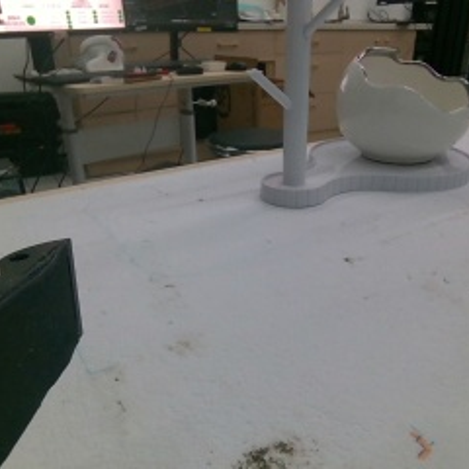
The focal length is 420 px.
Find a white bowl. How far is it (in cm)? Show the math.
Location: (403, 106)
Endpoints: (341, 87), (459, 137)
Size in the image = √((459 − 341)² + (137 − 87)²) = 128 px
True size ≈ 12.2 cm
Depth = focal length × true size / size in the image = 420 × 12.2 / 128 = 40.0 cm
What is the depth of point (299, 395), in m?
0.17
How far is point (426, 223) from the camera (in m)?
0.32
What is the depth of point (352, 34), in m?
2.96
